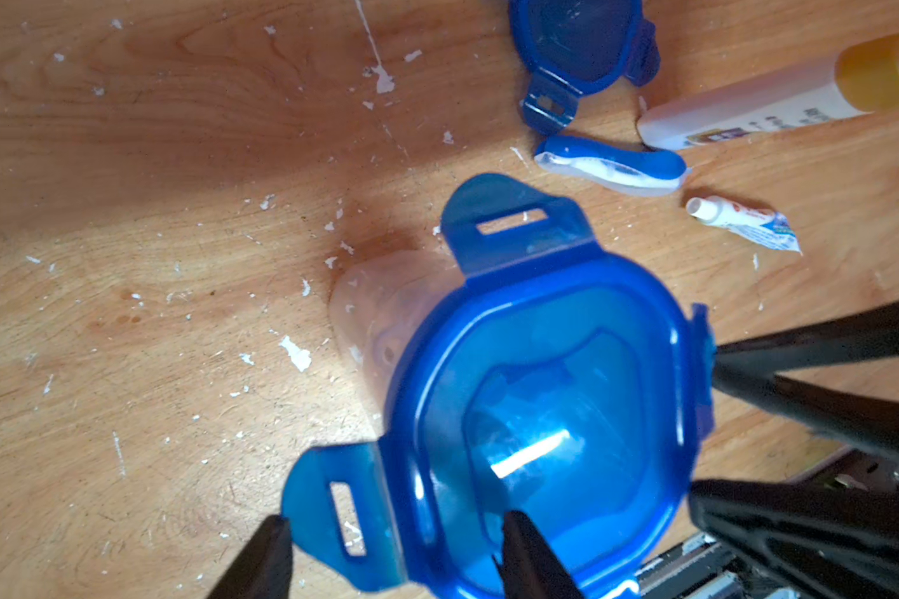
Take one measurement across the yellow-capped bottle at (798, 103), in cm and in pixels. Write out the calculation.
True size ≈ 2.6 cm
Opposite edges: (788, 67), (805, 125)
Size in pixels = √((805 − 788)² + (125 − 67)²) = 60 px
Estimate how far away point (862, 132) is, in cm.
33.0
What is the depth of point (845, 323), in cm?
12.7
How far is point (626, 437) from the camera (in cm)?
11.0
